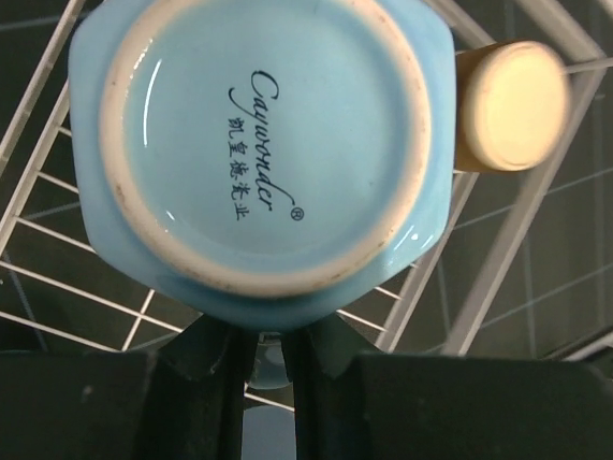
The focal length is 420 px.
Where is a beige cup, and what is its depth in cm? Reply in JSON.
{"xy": [514, 90], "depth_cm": 20.7}
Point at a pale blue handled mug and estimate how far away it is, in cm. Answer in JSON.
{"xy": [263, 116], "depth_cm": 6.8}
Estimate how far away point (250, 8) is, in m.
0.065
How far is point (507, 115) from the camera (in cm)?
20.8
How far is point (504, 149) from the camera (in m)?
0.213
